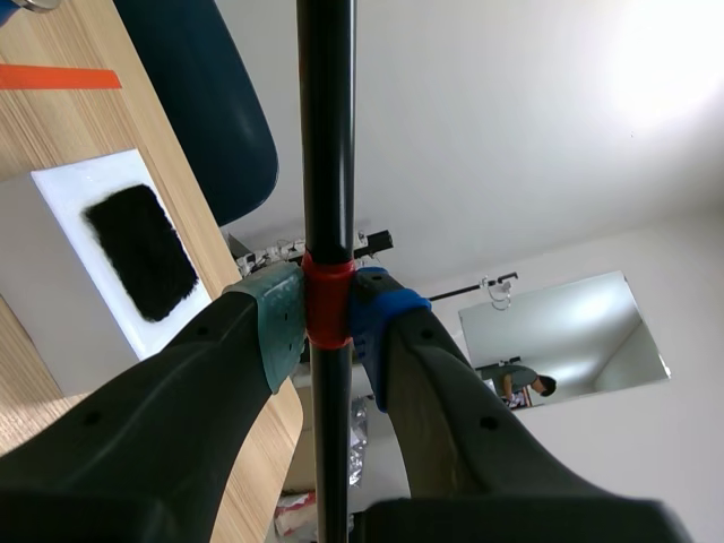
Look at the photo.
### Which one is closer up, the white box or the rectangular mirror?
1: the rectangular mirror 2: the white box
2: the white box

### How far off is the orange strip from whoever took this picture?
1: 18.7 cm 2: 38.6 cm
2: 38.6 cm

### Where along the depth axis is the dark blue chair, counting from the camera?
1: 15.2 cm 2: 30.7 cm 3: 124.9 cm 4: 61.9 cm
4: 61.9 cm

